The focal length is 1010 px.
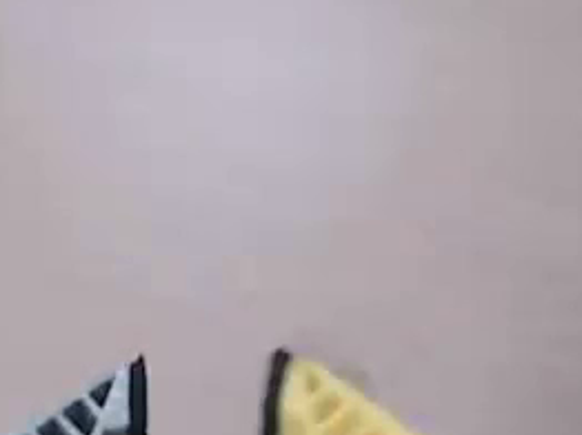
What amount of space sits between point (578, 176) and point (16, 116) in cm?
14.8

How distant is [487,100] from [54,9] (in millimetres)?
123

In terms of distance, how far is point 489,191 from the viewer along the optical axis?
249mm

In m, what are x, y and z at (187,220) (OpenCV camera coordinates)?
(-0.027, 0.001, 0.259)

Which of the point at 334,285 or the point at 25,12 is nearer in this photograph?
the point at 334,285

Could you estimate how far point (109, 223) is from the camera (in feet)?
0.858

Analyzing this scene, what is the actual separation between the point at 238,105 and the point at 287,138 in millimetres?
17

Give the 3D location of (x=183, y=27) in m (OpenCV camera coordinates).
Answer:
(-0.030, -0.052, 0.277)

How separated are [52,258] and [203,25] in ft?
0.248

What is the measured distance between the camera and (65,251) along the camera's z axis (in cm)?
26.1

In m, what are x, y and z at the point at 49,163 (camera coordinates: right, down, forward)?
(-0.065, -0.015, 0.270)

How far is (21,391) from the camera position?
251mm

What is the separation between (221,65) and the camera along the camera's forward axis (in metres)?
0.271

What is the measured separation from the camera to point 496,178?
0.250 m

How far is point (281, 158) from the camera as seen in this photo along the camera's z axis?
0.854ft

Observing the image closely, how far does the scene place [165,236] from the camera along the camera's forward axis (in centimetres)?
25.8

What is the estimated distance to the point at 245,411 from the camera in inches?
9.50

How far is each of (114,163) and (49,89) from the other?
0.100 ft

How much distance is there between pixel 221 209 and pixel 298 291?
3.0 centimetres
